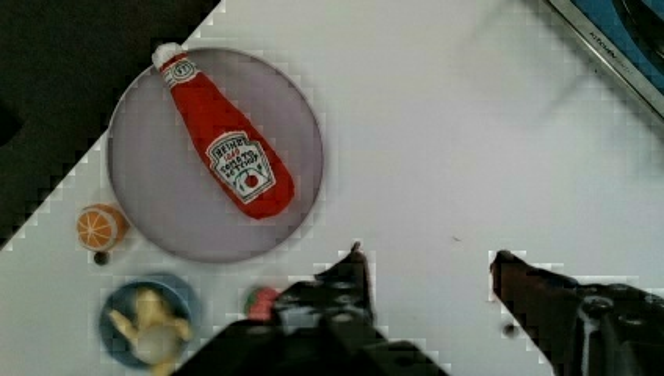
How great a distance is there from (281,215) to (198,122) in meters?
0.145

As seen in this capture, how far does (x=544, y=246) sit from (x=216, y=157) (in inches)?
16.16

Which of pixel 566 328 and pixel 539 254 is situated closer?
pixel 566 328

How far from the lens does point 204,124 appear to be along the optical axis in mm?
533

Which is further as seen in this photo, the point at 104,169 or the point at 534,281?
the point at 104,169

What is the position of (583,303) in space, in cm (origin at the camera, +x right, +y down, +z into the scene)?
(5.7, 2.8, 11.3)

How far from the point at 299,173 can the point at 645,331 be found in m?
0.498

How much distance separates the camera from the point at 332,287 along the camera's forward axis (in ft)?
0.447

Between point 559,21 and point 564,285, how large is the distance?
577 millimetres

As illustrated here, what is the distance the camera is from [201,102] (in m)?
0.534

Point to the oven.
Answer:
[619, 46]

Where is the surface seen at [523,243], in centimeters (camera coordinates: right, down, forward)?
(23.0, 7.6, 60.3)

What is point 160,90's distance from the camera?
0.578 m

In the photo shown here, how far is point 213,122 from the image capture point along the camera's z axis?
1.750 feet

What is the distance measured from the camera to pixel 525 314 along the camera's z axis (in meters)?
0.142

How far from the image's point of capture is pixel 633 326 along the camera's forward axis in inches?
4.09

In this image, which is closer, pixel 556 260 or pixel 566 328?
pixel 566 328

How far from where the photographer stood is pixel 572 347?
0.108m

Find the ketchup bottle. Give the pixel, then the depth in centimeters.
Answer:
(226,149), 53.3 centimeters
